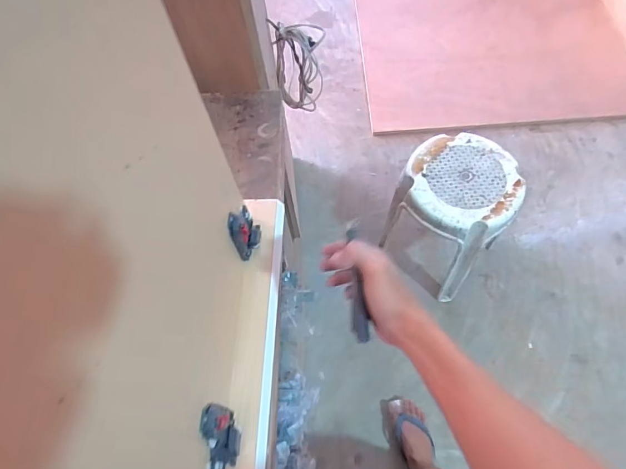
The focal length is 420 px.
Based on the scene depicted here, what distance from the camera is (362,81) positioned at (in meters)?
1.994

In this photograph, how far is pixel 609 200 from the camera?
64.87 inches

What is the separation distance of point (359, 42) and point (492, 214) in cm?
145.4

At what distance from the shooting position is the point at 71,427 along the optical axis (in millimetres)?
231

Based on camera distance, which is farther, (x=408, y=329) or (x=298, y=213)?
(x=298, y=213)

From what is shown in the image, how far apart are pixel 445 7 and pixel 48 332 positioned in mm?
2602

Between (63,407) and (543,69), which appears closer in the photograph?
(63,407)

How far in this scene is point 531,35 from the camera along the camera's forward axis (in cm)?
220.7

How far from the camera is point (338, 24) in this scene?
7.416 ft

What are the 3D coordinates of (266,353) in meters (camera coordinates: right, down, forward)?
(-0.062, 0.159, 0.565)

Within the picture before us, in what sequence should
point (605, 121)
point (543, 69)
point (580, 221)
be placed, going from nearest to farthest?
1. point (580, 221)
2. point (605, 121)
3. point (543, 69)

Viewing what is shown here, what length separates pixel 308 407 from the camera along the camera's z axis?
1.057m

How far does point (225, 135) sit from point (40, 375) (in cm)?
60.2

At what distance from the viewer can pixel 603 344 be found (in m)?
1.380

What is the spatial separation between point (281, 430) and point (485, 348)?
793 mm

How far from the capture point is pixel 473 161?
3.948ft

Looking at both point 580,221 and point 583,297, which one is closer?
point 583,297

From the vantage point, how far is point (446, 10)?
2.300 metres

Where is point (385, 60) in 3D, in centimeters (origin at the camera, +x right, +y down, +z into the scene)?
(36.6, -87.9, 213.8)

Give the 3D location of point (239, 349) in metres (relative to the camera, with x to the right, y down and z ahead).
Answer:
(-0.099, 0.154, 0.567)

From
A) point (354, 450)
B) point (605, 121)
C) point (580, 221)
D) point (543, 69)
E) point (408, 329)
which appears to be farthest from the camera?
point (543, 69)

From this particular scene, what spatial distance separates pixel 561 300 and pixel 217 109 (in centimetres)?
131.1

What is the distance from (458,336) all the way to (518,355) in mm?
204
